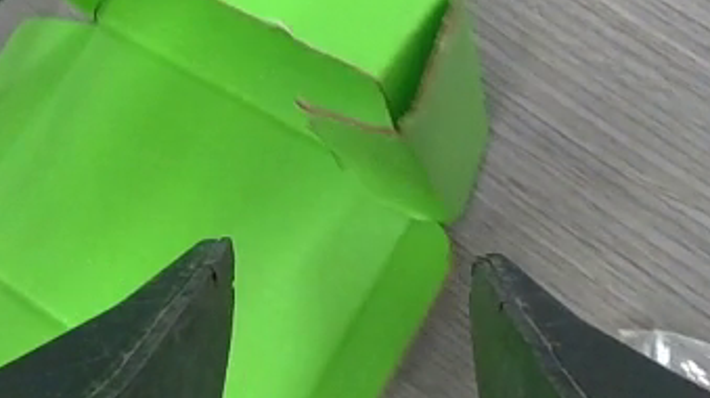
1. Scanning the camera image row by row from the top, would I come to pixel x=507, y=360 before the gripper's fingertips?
no
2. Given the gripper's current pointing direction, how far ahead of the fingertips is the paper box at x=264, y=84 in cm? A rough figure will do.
8 centimeters
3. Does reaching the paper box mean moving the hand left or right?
left
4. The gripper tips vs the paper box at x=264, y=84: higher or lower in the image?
lower
